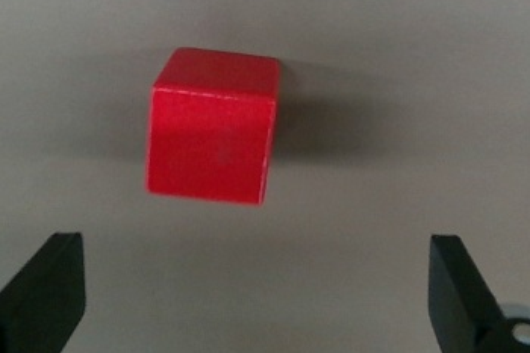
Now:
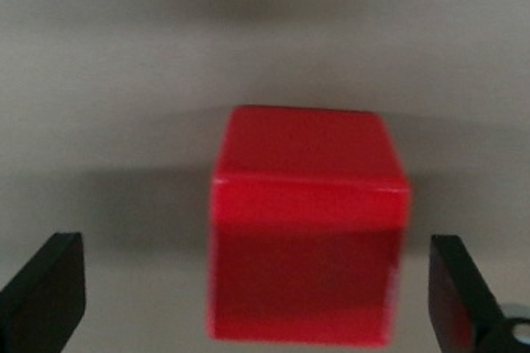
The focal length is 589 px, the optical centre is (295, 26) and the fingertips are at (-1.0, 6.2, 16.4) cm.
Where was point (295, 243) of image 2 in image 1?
[205, 133]
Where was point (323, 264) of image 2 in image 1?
[222, 148]
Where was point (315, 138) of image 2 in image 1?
[227, 70]
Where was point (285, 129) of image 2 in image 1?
[208, 63]
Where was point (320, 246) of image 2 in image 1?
[221, 135]
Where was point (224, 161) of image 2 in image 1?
[162, 77]
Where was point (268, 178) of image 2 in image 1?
[188, 89]
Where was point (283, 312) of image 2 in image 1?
[195, 178]
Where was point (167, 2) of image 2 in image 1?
out of view
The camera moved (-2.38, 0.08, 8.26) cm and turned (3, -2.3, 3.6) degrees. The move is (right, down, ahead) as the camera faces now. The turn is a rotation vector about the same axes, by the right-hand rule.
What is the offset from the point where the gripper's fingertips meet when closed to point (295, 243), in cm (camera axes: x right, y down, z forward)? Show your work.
In image 1: (205, 133)
Lens distortion: small
Without the rotation = (205, 133) rotated by (-3, 2.3, -3.6) degrees = (236, 169)
Disparity in y = 169 - 243 = -74 px
Pixels from centre = 169 - 26 = 143 px
Depth = (focal length × move down - pixels from centre × move ahead) / disparity = (589 × 0.08 - 143 × 8.26) / (-74) = (47.12 - 1181.18) / (-74) = -1134.06 / (-74) = 15.3 cm
Right of the camera = (x - centre x) × depth / focal length = (295 - 295) × 15.3 / 589 = 0.0 cm
Down from the camera = (y - centre y) × depth / focal length = (243 - 26) × 15.3 / 589 = 5.6 cm
From the fingertips = (right, down, depth) - fingertips = (0.0, 5.6, 15.3) - (-1.0, 6.2, 16.4) = (1.0, -0.6, -1.1) cm
Between the fingers? yes
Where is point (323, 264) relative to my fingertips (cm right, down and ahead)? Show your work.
In image 1: (222, 148)
Lens distortion: small
Without the rotation = (222, 148) rotated by (-3, 2.3, -3.6) degrees = (254, 184)
Disparity in y = 184 - 264 = -80 px
Pixels from centre = 184 - 26 = 158 px
Depth = (focal length × move down - pixels from centre × move ahead) / disparity = (589 × 0.08 - 158 × 8.26) / (-80) = (47.12 - 1305.08) / (-80) = -1257.96 / (-80) = 15.7 cm
Right of the camera = (x - centre x) × depth / focal length = (323 - 295) × 15.7 / 589 = 0.7 cm
Down from the camera = (y - centre y) × depth / focal length = (264 - 26) × 15.7 / 589 = 6.3 cm
From the fingertips = (right, down, depth) - fingertips = (0.7, 6.3, 15.7) - (-1.0, 6.2, 16.4) = (1.7, 0.1, -0.7) cm
Between the fingers? yes
